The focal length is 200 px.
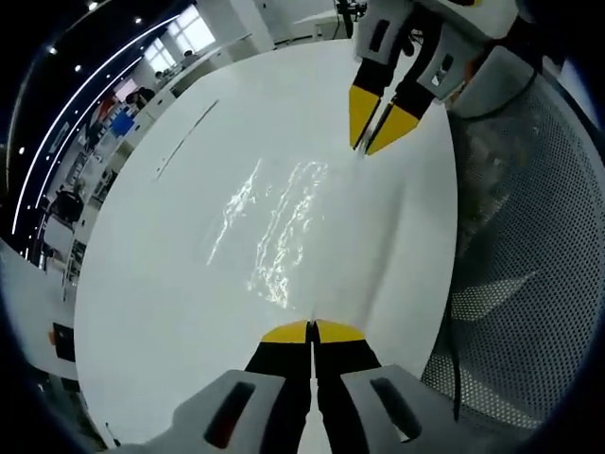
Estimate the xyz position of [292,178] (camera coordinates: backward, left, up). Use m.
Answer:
(-0.254, 0.020, 0.069)

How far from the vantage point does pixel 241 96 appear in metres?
0.419

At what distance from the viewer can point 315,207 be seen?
0.226 metres

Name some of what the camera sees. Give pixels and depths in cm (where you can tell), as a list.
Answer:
- clear plastic zip bag (276, 227)
- white table (161, 284): 25.6 cm
- grey mesh chair (515, 246)

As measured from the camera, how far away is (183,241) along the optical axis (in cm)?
27.3

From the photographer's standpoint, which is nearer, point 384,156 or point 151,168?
point 384,156

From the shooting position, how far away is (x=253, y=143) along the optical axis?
0.312 metres

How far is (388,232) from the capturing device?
18.9 cm

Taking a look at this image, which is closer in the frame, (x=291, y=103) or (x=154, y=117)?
(x=291, y=103)

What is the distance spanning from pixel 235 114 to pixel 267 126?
131 mm

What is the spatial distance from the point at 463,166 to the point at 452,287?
150mm

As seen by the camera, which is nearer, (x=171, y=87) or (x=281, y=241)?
(x=281, y=241)

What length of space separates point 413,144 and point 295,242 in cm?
20.2

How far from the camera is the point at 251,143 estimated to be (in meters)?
0.313

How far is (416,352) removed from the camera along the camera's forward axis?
0.439 feet

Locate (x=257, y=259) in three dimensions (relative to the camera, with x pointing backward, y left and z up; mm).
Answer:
(-221, 57, -33)

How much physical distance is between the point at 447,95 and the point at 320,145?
196mm

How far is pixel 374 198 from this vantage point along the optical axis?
209 millimetres
